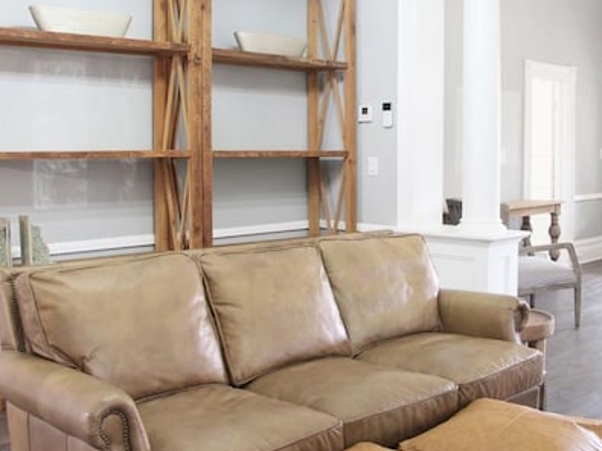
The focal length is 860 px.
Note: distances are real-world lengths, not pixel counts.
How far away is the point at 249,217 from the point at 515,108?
10.2 ft

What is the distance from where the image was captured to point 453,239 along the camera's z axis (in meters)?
5.02

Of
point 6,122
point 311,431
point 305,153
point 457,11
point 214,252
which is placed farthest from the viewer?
point 457,11

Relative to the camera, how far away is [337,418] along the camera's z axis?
2587 mm

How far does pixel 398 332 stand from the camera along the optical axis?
139 inches

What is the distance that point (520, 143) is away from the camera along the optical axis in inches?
295

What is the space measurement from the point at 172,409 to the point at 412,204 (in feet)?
9.84

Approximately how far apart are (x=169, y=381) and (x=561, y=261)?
622 centimetres

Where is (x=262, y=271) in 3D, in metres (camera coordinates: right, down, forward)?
(-0.14, 0.17, 3.13)

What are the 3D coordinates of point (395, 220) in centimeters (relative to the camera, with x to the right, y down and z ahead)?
(59, -3, 535)

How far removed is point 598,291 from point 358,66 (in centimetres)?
298

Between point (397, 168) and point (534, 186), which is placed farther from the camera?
point (534, 186)

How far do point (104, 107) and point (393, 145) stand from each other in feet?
5.76

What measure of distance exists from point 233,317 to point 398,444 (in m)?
0.71

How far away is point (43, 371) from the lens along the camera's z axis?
2.48m

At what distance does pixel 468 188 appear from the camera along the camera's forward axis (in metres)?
5.01

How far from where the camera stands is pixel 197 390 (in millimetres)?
2777

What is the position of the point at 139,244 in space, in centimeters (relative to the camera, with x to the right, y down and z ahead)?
(-91, 11, 493)

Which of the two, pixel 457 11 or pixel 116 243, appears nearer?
pixel 116 243

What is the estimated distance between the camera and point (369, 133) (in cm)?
544

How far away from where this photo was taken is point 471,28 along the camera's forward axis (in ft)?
16.1

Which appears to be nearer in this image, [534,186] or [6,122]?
[6,122]

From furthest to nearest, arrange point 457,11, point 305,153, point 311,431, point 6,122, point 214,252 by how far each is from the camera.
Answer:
point 457,11 > point 305,153 > point 6,122 > point 214,252 > point 311,431
